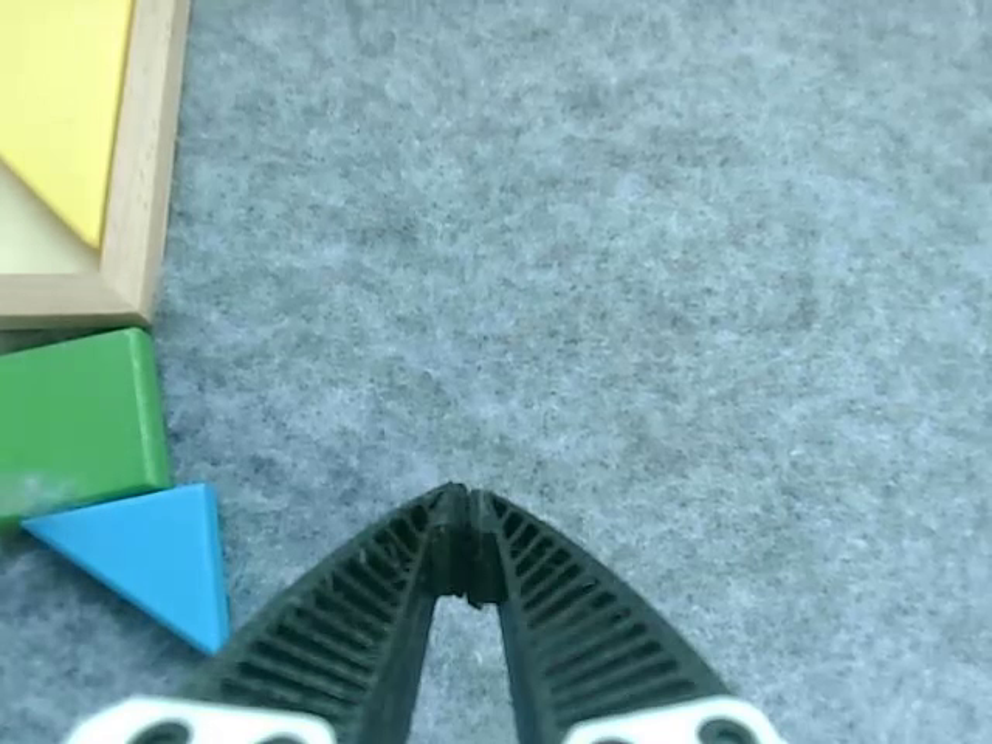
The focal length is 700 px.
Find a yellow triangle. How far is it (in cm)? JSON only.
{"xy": [64, 47], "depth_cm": 16.4}
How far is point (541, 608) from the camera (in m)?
0.093
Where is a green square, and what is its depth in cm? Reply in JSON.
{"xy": [81, 403], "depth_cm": 14.0}
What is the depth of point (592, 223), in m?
0.165
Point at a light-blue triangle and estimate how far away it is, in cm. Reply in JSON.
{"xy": [149, 546], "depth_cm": 13.4}
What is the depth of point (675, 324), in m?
0.159
